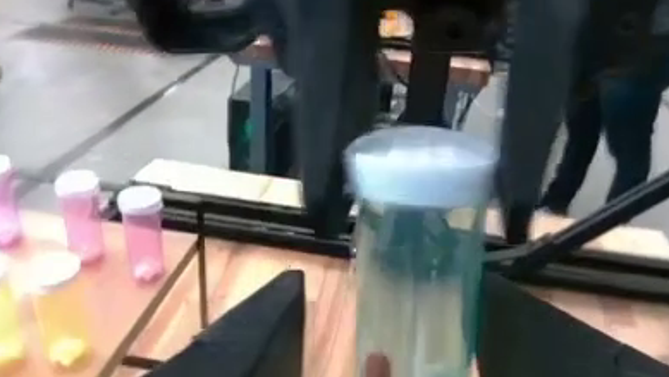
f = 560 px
From the wrist camera's point of view, how high or low is the cap relative to the gripper's aim (centimetres)?
2.9 centimeters up relative to the gripper axis.
How far to the side of the end effector does the translucent green medicine bottle lie (centimetres)?
Approximately 0.2 centimeters to the right.
Where does the cap sit laterally compared with the fingertips (centimetres)?
It's 0.2 centimeters to the right.
